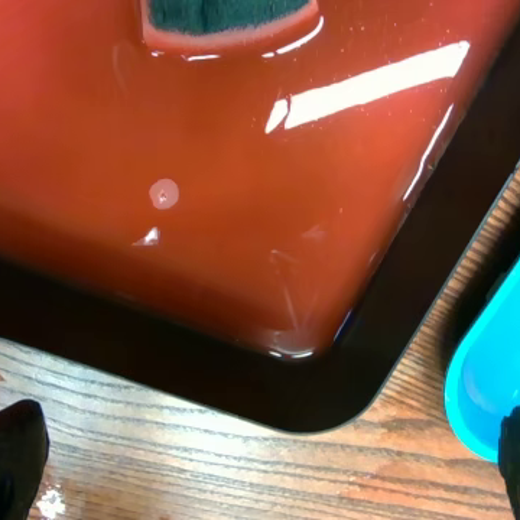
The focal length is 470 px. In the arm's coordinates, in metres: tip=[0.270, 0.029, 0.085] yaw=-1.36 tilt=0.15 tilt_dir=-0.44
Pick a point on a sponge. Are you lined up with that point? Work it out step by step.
Sponge: at (191, 26)
Spot straight below the gripper: (252, 272)
Error right in the image ~ -0.019 m
Error up in the image ~ 0.084 m
Image right, in the arm's axes = (cos(yaw), sin(yaw)) = (cos(-1.36), sin(-1.36)) = (0.209, -0.978)
Image up, in the arm's axes = (-sin(yaw), cos(yaw)) = (0.978, 0.209)
Move = error right * image right + error up * image up = -0.019 * (0.209, -0.978) + 0.084 * (0.978, 0.209) = (0.078, 0.036) m
New position = tip + move = (0.270, 0.029) + (0.078, 0.036) = (0.348, 0.065) m
Length of the move = sqrt(0.078**2 + 0.036**2) = 0.086 m
Lined up (within 0.02 m)? 0.086 >= 0.02, so no
